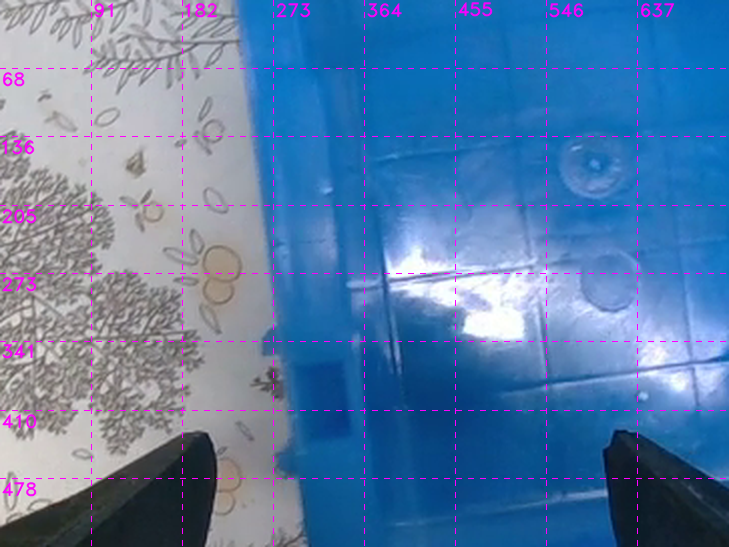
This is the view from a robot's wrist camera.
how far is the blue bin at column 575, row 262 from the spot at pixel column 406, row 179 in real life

Around 5.3cm, point to point.

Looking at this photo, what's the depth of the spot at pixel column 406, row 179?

22.5cm from the camera.

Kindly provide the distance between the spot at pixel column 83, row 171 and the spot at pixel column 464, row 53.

Roughly 11.2cm.

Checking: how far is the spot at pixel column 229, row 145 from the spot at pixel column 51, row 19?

Around 6.2cm.

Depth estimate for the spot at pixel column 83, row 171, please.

Estimated at 23.1cm.

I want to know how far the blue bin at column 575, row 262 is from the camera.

The camera is 22.1cm from the blue bin at column 575, row 262.

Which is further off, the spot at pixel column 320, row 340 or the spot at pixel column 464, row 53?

Looks like the spot at pixel column 464, row 53.

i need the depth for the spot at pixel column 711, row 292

That's 21.7cm.

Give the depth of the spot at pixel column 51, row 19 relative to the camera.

Its depth is about 23.5cm.

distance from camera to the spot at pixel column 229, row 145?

The depth is 23.0cm.

